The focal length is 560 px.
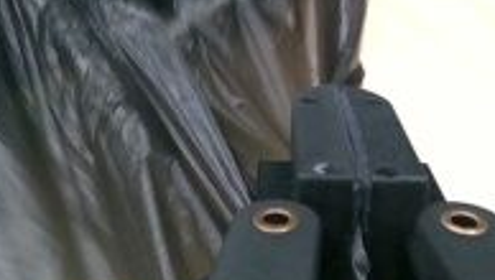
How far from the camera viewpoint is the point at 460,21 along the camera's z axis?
1.359ft

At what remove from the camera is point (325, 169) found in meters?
0.08

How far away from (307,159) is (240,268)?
0.081ft

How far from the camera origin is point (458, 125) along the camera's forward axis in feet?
1.13

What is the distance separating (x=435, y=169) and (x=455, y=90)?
0.236 ft

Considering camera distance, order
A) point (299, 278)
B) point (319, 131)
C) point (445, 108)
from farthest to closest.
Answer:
point (445, 108), point (319, 131), point (299, 278)

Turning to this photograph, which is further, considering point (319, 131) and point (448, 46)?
point (448, 46)

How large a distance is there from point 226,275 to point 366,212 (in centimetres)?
2.5

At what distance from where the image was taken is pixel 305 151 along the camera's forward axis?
0.09 meters

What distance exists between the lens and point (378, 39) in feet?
1.36

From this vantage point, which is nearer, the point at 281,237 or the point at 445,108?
the point at 281,237

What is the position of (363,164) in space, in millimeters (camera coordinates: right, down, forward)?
(18, 4, 83)

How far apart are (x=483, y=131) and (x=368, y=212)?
0.29 metres

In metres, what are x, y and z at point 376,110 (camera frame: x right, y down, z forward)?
(0.024, -0.006, 0.103)

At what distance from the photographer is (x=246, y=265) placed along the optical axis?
6.6 centimetres

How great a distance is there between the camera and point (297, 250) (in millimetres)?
68

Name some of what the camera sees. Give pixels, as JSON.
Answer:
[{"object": "bag", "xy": [57, 75]}]

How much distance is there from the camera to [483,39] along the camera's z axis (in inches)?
15.60
